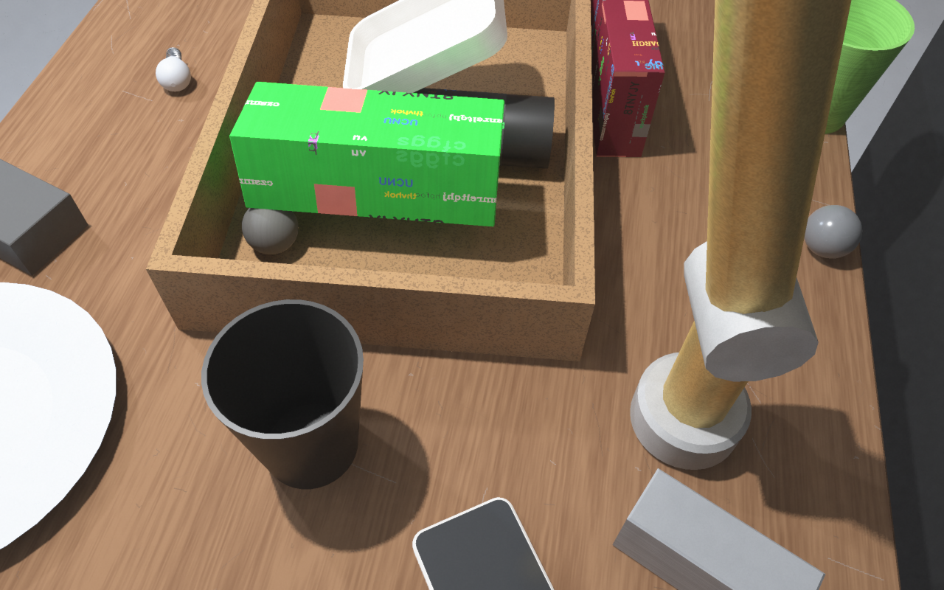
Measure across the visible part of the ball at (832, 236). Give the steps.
Physical size ≈ 4.1 cm
Opposite edges: (828, 257), (839, 205)
Size in the image = √((839 − 828)² + (257 − 205)²) = 53 px
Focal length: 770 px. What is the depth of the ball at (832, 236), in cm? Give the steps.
Depth = focal length × physical size ÷ size in the image = 770 × 4.1 ÷ 53 = 59.6 cm
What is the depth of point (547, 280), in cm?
60.7
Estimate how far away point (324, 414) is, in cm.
53.6
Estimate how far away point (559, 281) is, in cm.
60.7
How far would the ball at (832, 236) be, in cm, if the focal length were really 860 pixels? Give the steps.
Depth = focal length × physical size ÷ size in the image = 860 × 4.1 ÷ 53 = 66.5 cm
